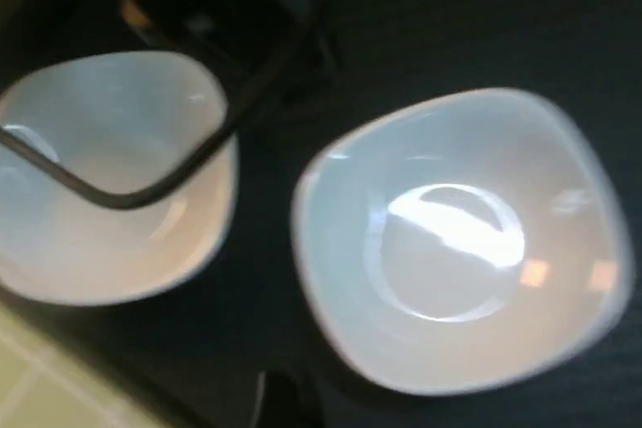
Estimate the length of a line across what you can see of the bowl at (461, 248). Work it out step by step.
Actual size ≈ 12.5 cm
Edges: (411, 107), (509, 382)
Size in pixels = sqrt((509 - 411)^2 + (382 - 107)^2) = 292 px
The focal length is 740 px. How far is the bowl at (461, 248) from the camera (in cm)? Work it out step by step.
Depth = focal length * actual size / size in pixels = 740 * 12.5 / 292 = 31.7 cm
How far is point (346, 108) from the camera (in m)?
0.376
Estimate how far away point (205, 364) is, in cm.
36.0
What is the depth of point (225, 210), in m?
0.355
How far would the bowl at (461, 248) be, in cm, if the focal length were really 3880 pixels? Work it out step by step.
Depth = focal length * actual size / size in pixels = 3880 * 12.5 / 292 = 166.1 cm
